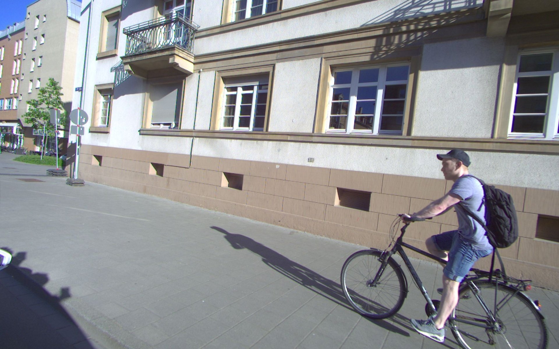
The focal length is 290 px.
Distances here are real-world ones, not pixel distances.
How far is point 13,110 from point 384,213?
56.2 metres

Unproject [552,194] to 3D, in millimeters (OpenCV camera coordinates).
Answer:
(4528, 197, 4783)

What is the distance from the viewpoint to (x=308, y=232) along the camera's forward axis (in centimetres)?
708

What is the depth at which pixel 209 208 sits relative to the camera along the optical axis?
8.86 meters

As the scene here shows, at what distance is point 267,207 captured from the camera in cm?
774

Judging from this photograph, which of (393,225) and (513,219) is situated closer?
(513,219)

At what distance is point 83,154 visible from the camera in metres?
13.2

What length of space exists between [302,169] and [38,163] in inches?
1091

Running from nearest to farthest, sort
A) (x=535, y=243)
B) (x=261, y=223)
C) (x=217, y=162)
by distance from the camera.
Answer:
(x=535, y=243)
(x=261, y=223)
(x=217, y=162)

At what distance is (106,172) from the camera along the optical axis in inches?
477

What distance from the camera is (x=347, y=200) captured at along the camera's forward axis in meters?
6.90

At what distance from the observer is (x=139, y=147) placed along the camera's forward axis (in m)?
11.0

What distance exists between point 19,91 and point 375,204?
2058 inches

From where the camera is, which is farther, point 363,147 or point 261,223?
point 261,223

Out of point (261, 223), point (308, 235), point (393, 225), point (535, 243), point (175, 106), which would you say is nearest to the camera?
point (535, 243)

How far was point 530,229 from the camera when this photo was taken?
7.42 feet

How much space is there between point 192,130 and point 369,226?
249 inches

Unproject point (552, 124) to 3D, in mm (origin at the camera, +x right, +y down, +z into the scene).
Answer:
(4724, -975, 5002)

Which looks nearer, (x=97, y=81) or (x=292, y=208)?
(x=292, y=208)

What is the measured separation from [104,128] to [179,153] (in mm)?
5007

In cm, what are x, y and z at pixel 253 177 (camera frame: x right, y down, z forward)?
(-77, -13, 806)

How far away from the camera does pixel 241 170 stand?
8255mm

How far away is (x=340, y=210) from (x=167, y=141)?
22.0ft
